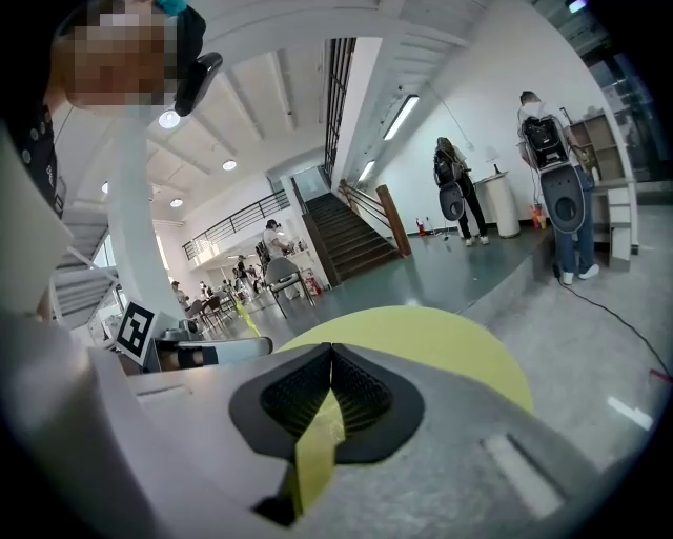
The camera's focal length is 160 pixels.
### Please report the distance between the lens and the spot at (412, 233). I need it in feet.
13.6 ft

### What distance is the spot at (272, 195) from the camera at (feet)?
20.0 ft

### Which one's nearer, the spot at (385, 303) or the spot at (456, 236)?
the spot at (385, 303)

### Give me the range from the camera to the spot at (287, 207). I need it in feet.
19.9 ft

